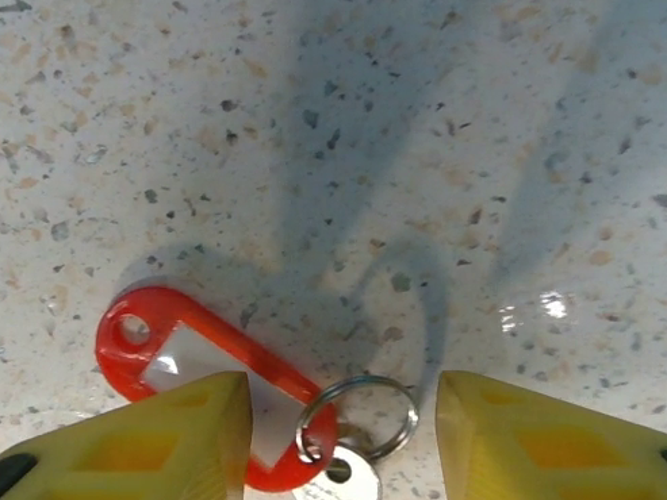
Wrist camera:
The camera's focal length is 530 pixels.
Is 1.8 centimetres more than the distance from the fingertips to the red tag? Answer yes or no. no
